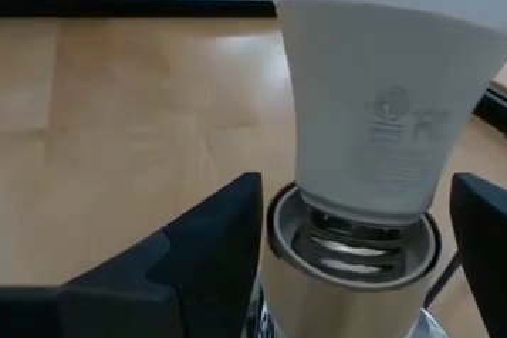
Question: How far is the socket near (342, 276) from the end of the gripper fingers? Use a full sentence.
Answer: The socket near (342, 276) lies roughly 2.2 cm from the fingertips.

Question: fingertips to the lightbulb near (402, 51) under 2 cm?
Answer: no

